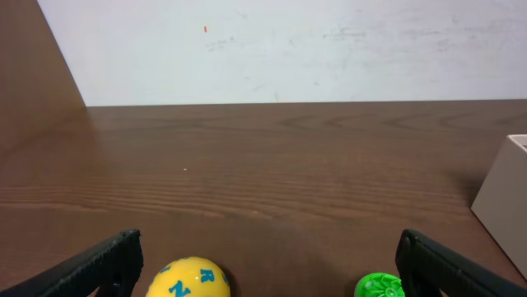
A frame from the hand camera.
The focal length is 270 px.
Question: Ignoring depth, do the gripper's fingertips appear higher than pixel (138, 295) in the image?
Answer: Yes.

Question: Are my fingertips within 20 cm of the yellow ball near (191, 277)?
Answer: Yes.

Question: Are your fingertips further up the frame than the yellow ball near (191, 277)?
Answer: Yes.

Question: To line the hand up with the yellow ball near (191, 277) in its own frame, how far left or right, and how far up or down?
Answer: Left: 5.4 cm; down: 10.1 cm.

